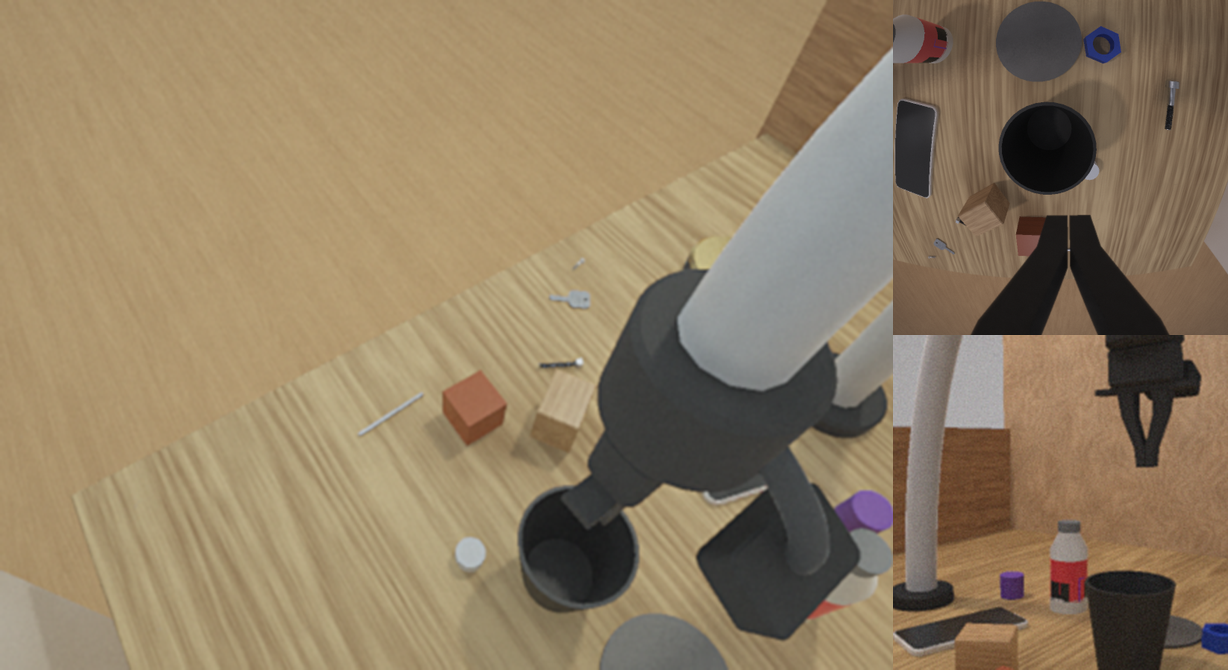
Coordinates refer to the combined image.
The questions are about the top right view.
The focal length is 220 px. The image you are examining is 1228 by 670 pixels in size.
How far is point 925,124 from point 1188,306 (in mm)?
2622

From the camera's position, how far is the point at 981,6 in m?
0.212

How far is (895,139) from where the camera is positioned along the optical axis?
0.875ft

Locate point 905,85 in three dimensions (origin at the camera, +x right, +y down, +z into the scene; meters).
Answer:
(-0.220, -0.116, 0.245)

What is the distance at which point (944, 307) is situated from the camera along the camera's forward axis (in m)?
1.606

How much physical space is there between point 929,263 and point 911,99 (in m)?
0.328

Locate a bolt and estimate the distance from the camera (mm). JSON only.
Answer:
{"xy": [1170, 101], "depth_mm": 254}

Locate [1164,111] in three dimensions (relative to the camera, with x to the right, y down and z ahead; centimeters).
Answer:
(14.2, -7.7, 27.3)

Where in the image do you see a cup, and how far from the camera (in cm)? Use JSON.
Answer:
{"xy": [1048, 148], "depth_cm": 28.6}

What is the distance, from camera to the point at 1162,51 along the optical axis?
0.787 ft

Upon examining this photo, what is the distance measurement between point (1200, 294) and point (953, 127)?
2.473m

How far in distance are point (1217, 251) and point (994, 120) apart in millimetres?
576

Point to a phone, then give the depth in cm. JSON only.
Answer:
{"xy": [914, 146], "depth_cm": 27.3}

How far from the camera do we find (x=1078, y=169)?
8.72 inches

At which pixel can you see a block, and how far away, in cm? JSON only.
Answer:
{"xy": [985, 210], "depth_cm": 26.5}

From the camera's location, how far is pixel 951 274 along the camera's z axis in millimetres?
1383

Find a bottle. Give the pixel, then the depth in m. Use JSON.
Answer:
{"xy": [908, 40], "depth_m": 0.148}

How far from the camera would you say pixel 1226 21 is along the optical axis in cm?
21.3

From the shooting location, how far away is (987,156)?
0.292 metres

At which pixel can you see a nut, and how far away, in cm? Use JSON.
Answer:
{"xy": [1111, 39], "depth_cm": 22.3}
